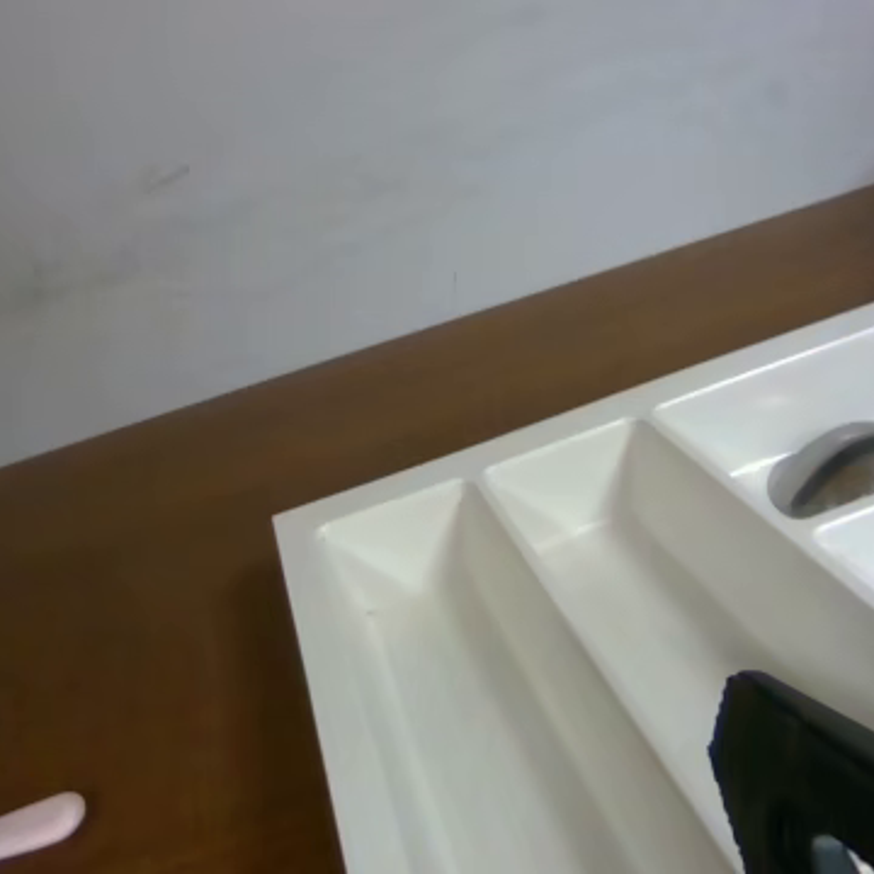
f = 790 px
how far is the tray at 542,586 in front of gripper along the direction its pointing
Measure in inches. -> 6.9 inches from the fingertips.
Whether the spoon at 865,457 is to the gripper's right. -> Yep
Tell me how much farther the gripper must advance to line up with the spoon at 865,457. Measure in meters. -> Something like 0.235 meters.
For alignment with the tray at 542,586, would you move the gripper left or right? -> Should be right.
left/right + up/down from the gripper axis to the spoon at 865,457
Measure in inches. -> It's 9.0 inches to the right and 3.4 inches down.
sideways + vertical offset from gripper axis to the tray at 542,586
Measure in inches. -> The sideways and vertical offset from the gripper's axis to the tray at 542,586 is 2.9 inches to the right and 4.3 inches down.
